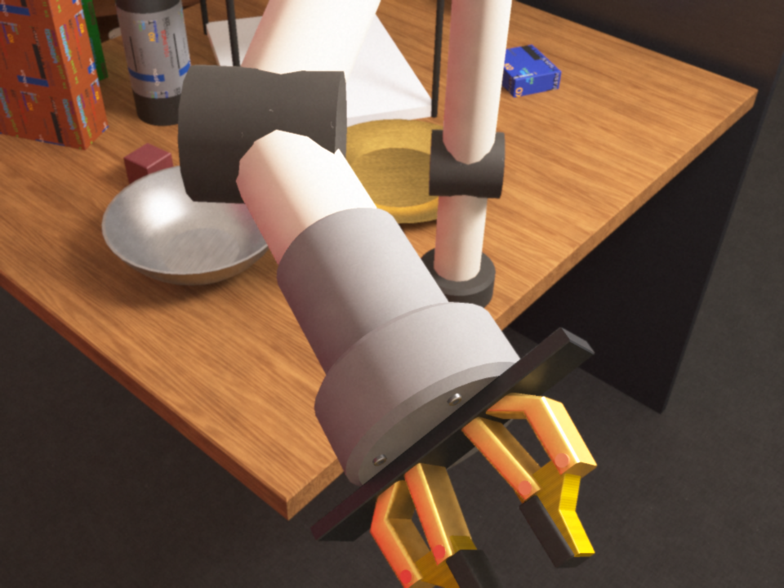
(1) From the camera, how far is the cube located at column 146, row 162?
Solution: The cube located at column 146, row 162 sits about 40.1 inches away.
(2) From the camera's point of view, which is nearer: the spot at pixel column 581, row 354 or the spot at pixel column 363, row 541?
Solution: The spot at pixel column 581, row 354 is closer.
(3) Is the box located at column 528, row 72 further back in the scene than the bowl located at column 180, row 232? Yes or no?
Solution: yes
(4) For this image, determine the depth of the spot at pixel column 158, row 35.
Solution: Approximately 41.9 inches.
